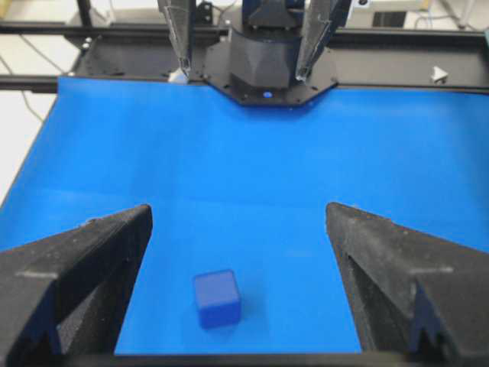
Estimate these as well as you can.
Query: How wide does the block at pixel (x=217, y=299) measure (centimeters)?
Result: 4.0 cm
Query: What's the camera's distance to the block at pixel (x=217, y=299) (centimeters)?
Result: 45.6 cm
